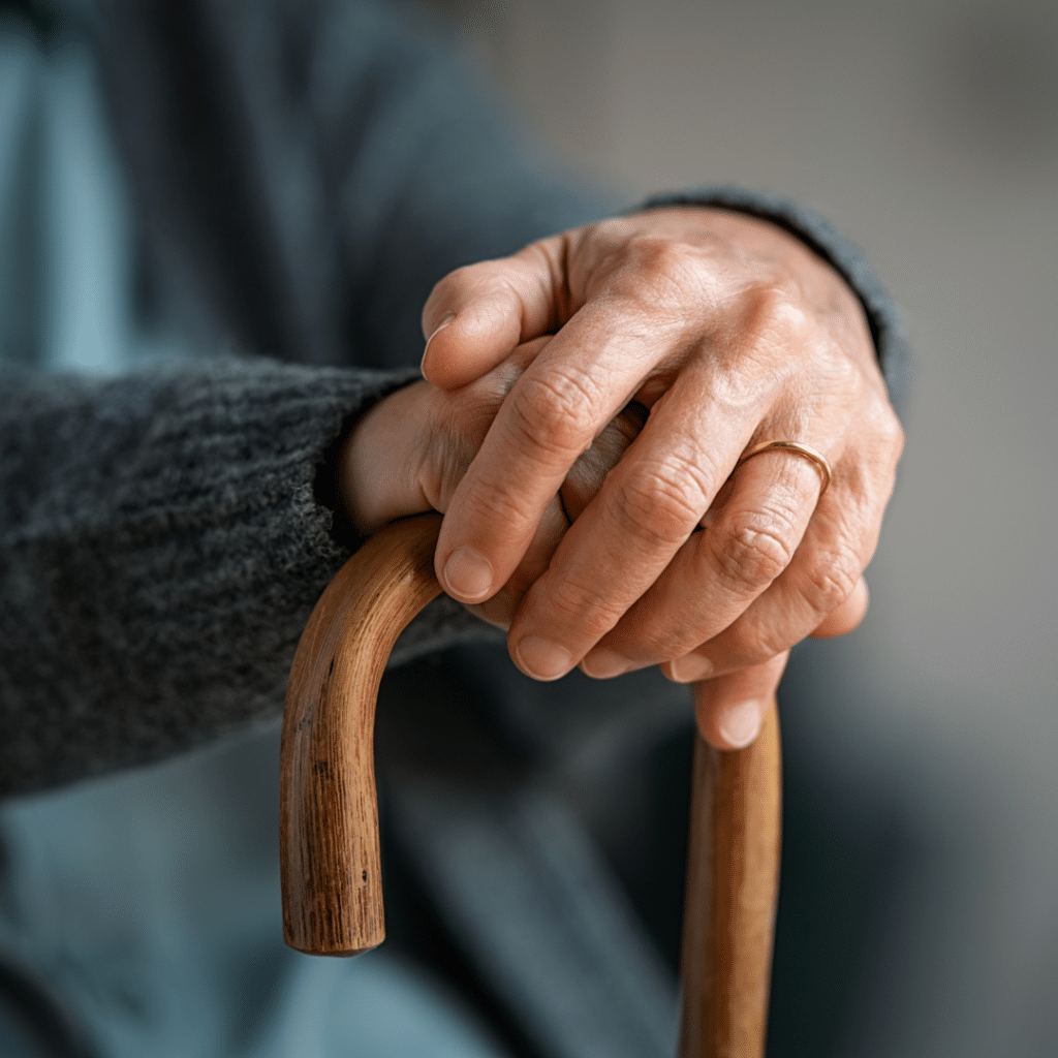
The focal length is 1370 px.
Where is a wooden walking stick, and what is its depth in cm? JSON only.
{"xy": [351, 803], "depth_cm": 29.3}
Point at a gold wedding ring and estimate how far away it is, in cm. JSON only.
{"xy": [798, 452], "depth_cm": 31.8}
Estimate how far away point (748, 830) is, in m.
0.36
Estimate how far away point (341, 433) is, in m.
0.35
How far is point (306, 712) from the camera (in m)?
0.30
